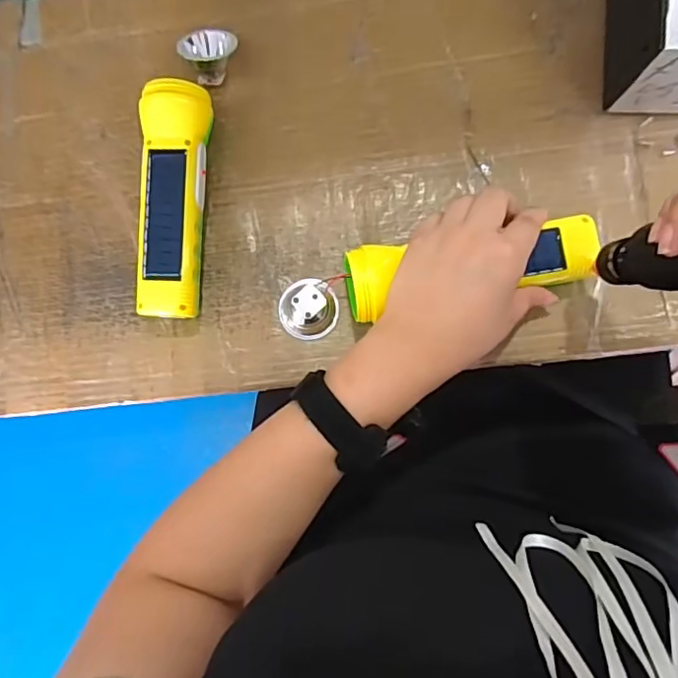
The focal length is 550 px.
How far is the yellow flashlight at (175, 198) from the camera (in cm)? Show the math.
Edge pixels: (175, 78), (174, 318)
True span ~ 17.5 cm
Span in the image = sqrt((175 - 174)**2 + (318 - 78)**2) = 240 px
Distance from the camera = focal length * true span / span in the image = 550 * 17.5 / 240 = 40.1 cm
